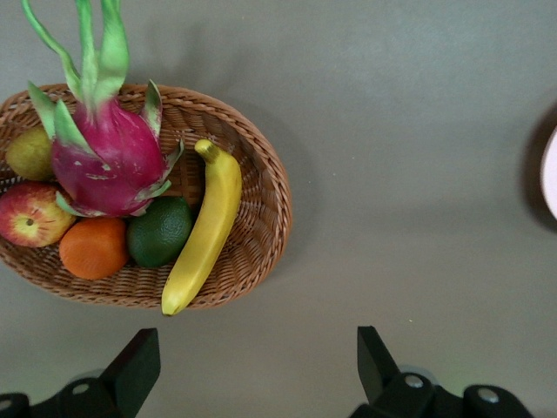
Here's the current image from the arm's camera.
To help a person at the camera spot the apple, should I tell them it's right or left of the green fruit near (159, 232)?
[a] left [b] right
[a]
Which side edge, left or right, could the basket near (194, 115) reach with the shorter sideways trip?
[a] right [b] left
[b]
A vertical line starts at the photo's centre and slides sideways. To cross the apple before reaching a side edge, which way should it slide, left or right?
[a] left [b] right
[a]
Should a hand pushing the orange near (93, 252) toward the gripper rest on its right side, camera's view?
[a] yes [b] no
[b]
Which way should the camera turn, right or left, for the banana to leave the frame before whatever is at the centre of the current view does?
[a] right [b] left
[a]
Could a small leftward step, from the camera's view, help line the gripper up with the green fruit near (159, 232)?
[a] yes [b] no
[a]
